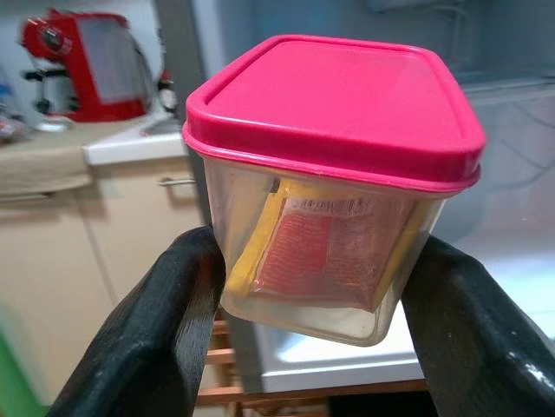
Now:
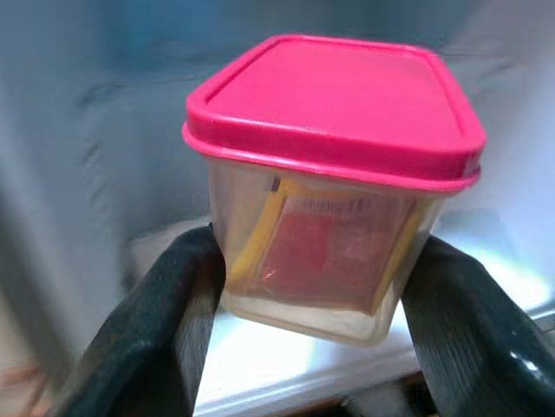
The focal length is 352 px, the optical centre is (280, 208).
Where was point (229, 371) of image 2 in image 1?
hidden
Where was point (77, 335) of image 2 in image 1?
hidden
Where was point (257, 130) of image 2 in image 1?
moved
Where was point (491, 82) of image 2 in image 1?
out of view
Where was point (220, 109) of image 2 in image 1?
on the gripper
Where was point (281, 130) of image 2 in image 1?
moved
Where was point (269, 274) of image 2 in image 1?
moved
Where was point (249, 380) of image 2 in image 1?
hidden
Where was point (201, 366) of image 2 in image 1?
on the gripper
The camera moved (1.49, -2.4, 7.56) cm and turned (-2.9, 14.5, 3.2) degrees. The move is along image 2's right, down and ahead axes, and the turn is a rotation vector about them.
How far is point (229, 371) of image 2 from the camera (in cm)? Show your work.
Same point in image 1: hidden, so can't triangulate
Depth: about 27.2 cm
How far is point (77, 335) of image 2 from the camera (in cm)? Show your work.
Same point in image 1: hidden, so can't triangulate
Depth: about 19.3 cm
